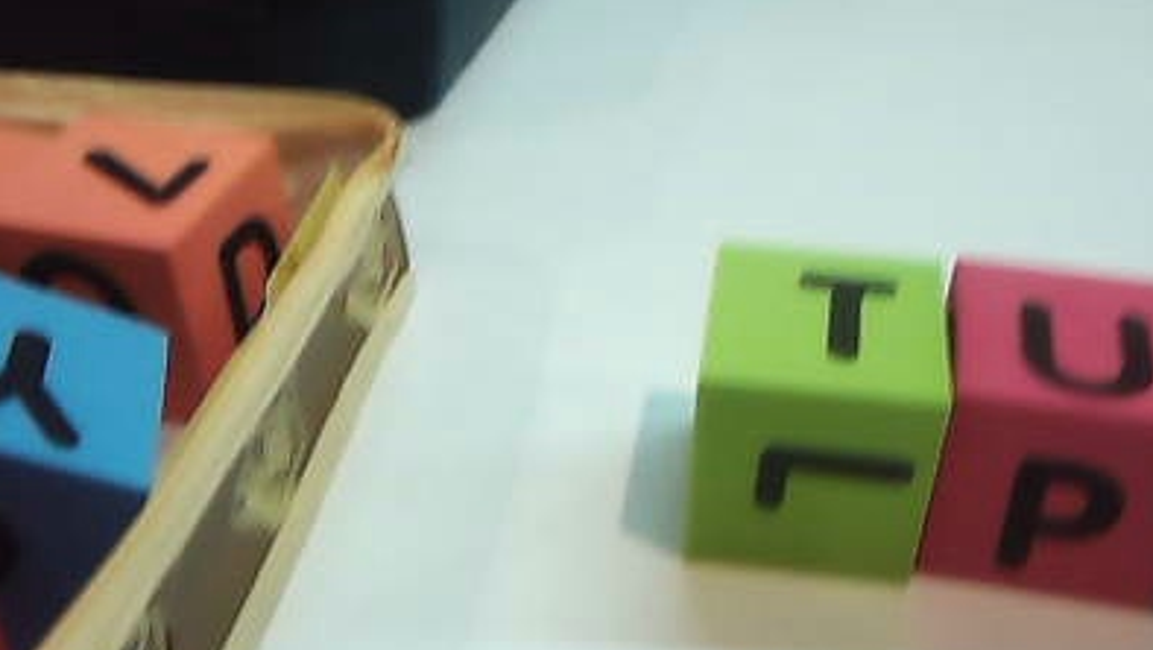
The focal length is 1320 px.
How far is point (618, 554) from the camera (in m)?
0.29
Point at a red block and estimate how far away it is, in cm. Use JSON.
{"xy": [1090, 423], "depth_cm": 25.2}
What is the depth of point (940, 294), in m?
0.28
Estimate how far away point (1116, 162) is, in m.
0.43
